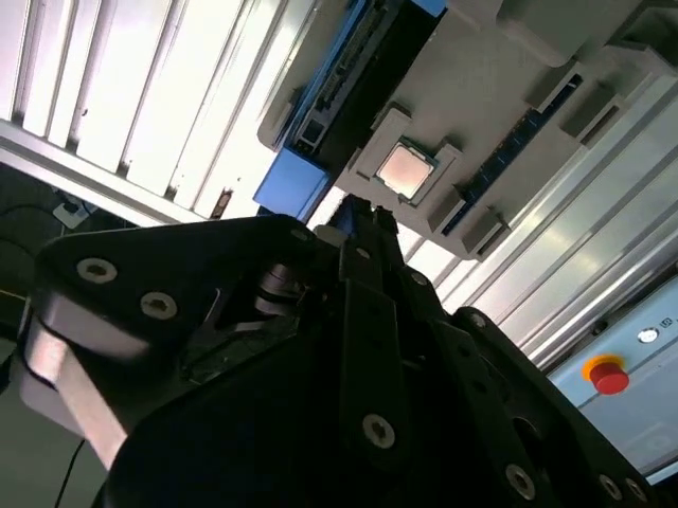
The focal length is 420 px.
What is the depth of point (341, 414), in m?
0.065
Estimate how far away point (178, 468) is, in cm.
5.6
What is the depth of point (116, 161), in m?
0.330
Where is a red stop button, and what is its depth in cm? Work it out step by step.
Position in the image: (608, 376)
Opposite edges: (600, 364), (618, 392)
Size in the image = sqrt((618 - 600)^2 + (392 - 364)^2) = 33 px
True size: about 3.1 cm
Distance = focal length * true size / size in the image = 420 * 3.1 / 33 = 39.5 cm
